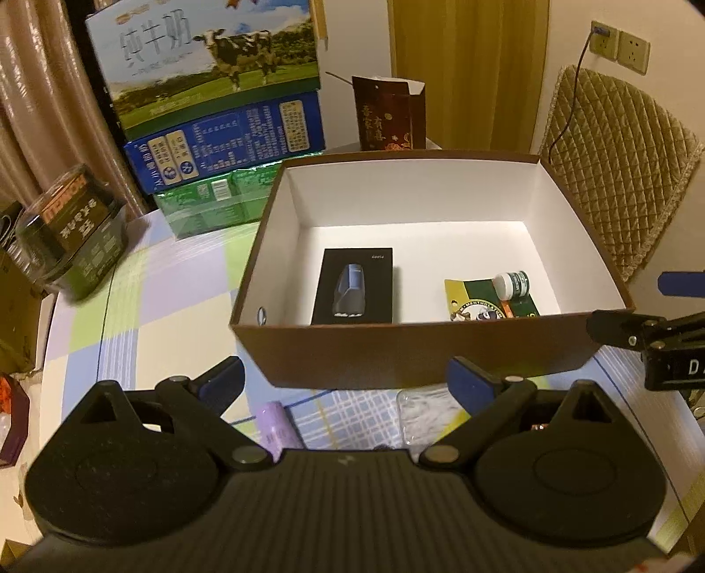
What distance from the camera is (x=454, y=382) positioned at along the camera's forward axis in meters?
0.13

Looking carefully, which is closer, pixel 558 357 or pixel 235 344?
pixel 558 357

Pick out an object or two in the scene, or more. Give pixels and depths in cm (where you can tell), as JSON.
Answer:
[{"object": "black shaver package", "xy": [355, 287], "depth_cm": 34.2}, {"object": "purple roll", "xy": [278, 430], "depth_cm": 27.6}, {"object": "small jar", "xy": [512, 285], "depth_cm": 34.1}, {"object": "dark snack pack", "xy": [75, 225], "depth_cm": 37.3}, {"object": "green pack", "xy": [207, 205], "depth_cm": 45.7}, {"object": "clear plastic packet", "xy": [423, 410]}]

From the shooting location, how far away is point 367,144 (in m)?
0.55

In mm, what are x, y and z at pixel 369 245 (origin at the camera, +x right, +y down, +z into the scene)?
(32, -48, 446)

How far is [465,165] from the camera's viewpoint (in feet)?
1.26

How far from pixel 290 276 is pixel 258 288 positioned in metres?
0.11

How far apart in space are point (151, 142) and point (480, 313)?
1.576 ft

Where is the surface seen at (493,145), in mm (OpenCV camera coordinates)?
(418, -381, 806)

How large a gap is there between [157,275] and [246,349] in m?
0.30

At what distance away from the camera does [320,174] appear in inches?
16.04

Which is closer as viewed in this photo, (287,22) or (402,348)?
(402,348)

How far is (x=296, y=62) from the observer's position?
331 millimetres

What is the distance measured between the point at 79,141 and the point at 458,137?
1.43 metres

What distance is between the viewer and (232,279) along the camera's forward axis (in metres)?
0.43

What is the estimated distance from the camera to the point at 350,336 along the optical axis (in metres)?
0.23

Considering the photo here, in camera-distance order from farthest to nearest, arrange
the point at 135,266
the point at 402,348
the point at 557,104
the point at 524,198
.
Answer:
the point at 557,104 → the point at 135,266 → the point at 524,198 → the point at 402,348

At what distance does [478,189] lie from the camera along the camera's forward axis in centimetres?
40.9
